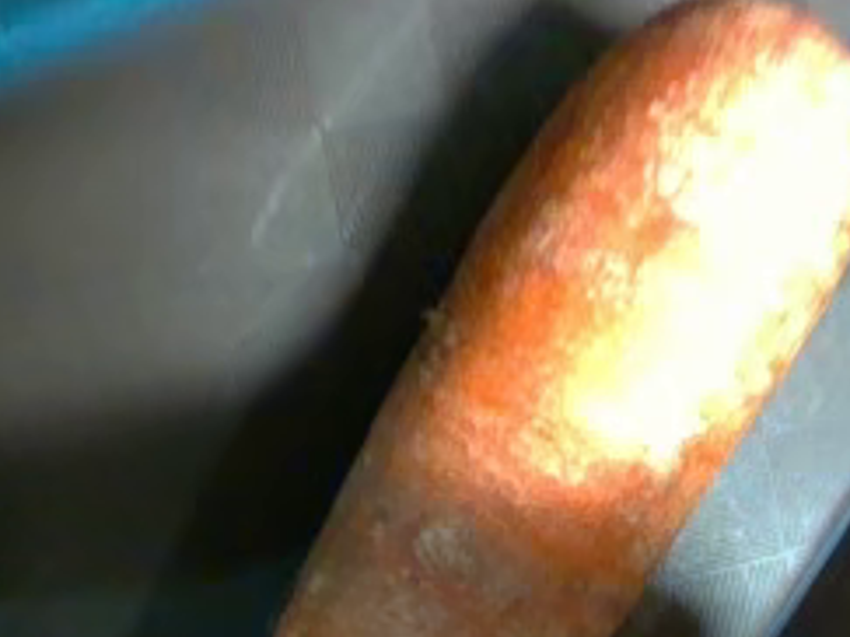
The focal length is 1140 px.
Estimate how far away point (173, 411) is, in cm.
10.8
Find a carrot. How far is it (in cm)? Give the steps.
Position in the image: (655, 257)
Edges: (352, 474), (606, 636)
Span in pixels = sqrt((606 - 352)^2 + (636 - 474)^2) = 301 px
Physical span: about 2.4 cm
Depth = focal length * physical span / span in pixels = 1140 * 2.4 / 301 = 9.1 cm
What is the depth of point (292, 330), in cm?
10.9
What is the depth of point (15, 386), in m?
0.106
